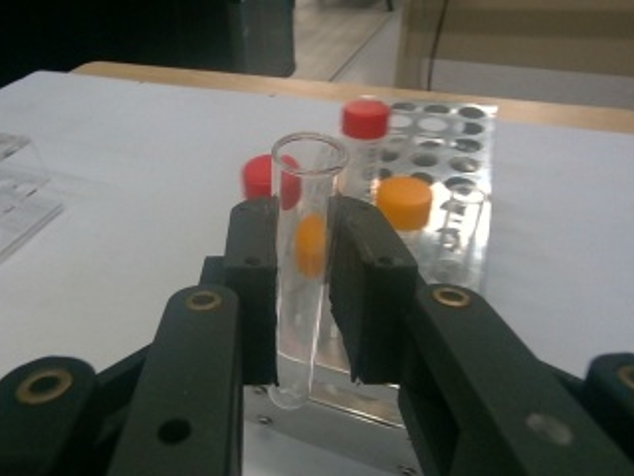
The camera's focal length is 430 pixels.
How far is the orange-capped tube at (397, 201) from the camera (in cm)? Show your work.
True size ≈ 2.0 cm
Edge pixels: (375, 197), (431, 208)
Size in pixels = √((431 - 375)² + (208 - 197)²) = 57 px
Distance from the camera = focal length × true size / size in pixels = 430 × 2.0 / 57 = 15.1 cm
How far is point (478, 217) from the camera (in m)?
0.221
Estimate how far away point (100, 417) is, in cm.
6.1
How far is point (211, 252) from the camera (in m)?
0.324
